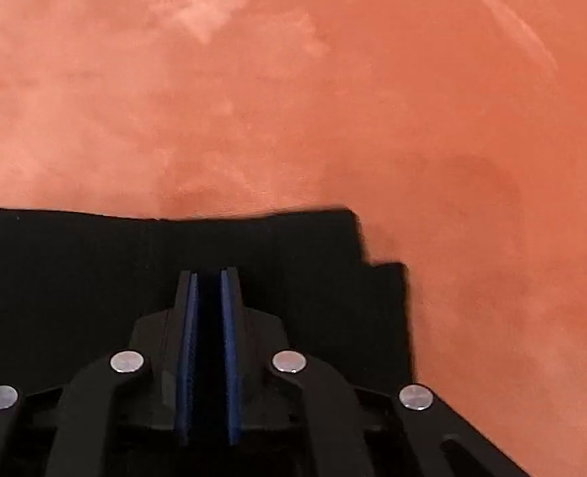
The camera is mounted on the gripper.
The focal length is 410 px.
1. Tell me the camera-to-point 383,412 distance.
Close to 3.1 inches.
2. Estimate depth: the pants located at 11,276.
Roughly 6.0 inches from the viewpoint.
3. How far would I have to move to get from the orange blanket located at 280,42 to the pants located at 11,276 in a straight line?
Roughly 7.6 inches.
